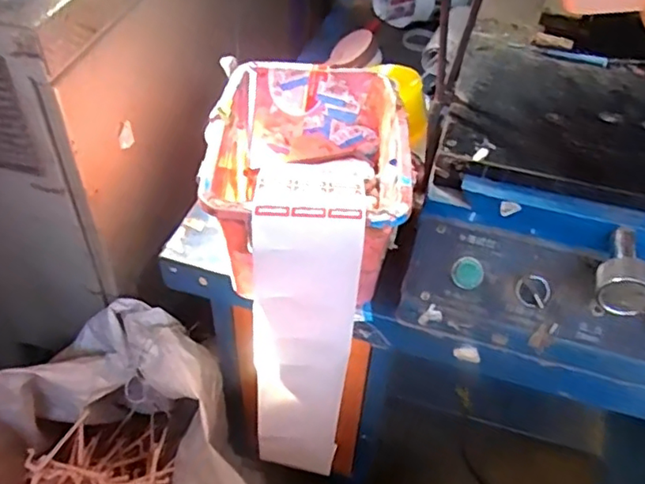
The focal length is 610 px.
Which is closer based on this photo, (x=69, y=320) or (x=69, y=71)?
(x=69, y=71)

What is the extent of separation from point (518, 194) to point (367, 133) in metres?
0.199

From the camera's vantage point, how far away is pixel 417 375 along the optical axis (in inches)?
38.14

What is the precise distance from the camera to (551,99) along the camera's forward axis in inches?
22.37

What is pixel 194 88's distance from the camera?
0.802 m

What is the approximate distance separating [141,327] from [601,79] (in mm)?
583

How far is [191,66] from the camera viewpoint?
779mm

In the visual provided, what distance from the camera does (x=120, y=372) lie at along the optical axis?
77.1 centimetres

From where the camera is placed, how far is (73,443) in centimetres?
76.5

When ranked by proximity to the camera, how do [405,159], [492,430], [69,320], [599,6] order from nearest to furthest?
1. [599,6]
2. [405,159]
3. [69,320]
4. [492,430]

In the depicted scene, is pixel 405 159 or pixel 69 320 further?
pixel 69 320

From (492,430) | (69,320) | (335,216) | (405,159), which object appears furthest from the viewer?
(492,430)

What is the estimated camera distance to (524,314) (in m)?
0.535

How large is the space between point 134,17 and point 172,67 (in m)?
0.100

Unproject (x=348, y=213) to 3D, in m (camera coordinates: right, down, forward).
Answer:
(0.020, -0.022, 0.484)

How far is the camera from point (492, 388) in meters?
0.962

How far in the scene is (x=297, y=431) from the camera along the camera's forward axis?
0.672 meters

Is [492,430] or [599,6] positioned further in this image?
[492,430]

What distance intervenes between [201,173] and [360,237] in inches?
5.57

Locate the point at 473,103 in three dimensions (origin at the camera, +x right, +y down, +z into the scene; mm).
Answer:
(139, -127, 560)

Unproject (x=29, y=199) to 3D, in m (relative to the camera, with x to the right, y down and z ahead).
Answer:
(-0.325, -0.047, 0.676)

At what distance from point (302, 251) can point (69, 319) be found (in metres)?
0.450

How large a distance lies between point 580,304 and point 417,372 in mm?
475
